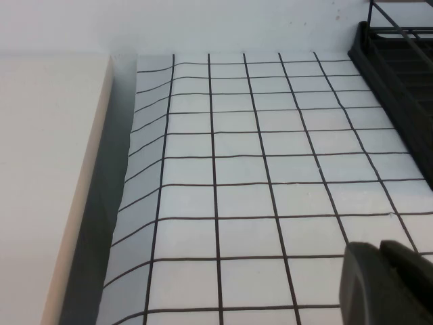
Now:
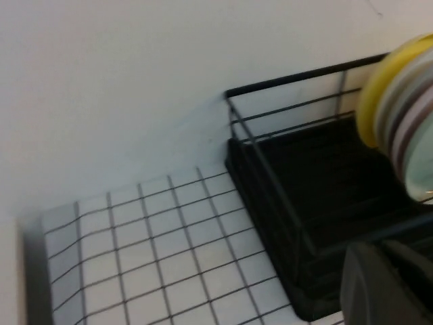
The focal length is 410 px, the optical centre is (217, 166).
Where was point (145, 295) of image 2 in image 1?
[237, 135]
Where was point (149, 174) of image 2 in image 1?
[260, 41]
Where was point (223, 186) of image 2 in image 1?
[344, 70]
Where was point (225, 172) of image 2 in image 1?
[347, 60]
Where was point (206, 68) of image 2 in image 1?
out of view
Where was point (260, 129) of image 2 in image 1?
[402, 19]
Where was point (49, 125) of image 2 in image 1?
out of view
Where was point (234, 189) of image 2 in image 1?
[357, 74]
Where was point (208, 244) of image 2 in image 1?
[320, 110]
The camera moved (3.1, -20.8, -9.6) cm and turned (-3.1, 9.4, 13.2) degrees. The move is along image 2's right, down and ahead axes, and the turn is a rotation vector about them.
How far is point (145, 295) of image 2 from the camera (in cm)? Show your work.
Same point in image 1: (237, 135)
Lens distortion: small
With the camera's turn undone = (237, 135) rotated by (3.1, -9.4, -13.2) degrees = (160, 116)
Disparity in y = 116 - 295 = -179 px
Pixels from centre = 116 - 166 = -50 px
Depth = (focal length · move down - pixels from centre · move ahead) / disparity = (410 · (-20.8) - (-50) · (-9.6)) / (-179) = (-8528 - 480) / (-179) = -9008 / (-179) = 50.3 cm
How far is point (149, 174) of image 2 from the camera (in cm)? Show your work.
Same point in image 1: (260, 41)
Lens distortion: small
With the camera's turn undone = (260, 41) rotated by (3.1, -9.4, -13.2) degrees = (160, 17)
Disparity in y = 17 - 174 = -157 px
Pixels from centre = 17 - 166 = -149 px
Depth = (focal length · move down - pixels from centre · move ahead) / disparity = (410 · (-20.8) - (-149) · (-9.6)) / (-157) = (-8528 - 1430.4) / (-157) = -9958.4 / (-157) = 63.4 cm
